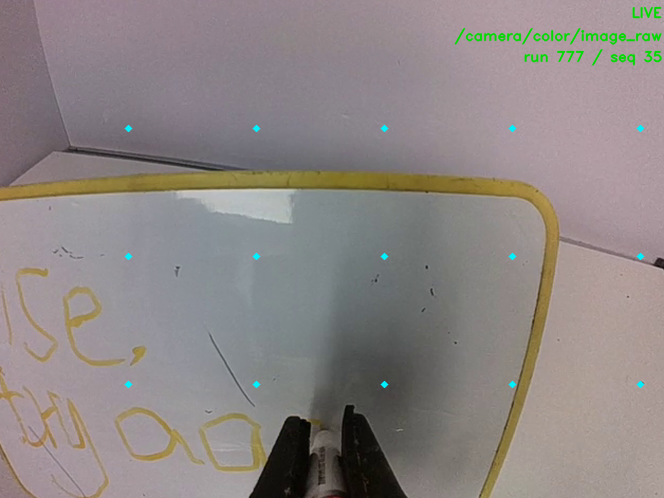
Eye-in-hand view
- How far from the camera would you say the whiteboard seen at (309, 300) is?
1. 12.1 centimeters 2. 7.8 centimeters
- 1. 12.1 centimeters
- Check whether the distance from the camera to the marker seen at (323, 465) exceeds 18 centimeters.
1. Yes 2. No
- 2. No
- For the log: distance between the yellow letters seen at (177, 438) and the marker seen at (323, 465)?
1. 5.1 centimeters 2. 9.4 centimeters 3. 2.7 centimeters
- 2. 9.4 centimeters
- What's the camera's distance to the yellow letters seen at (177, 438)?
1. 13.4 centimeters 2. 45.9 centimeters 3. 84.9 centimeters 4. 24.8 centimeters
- 1. 13.4 centimeters
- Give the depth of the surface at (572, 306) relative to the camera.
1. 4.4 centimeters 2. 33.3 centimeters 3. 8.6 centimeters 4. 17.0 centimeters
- 2. 33.3 centimeters
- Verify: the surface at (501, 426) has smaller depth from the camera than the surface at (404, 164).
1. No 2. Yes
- 2. Yes
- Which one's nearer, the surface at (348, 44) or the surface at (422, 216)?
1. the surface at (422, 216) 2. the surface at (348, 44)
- 1. the surface at (422, 216)
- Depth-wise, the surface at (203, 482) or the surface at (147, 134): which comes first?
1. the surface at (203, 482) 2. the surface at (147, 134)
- 1. the surface at (203, 482)
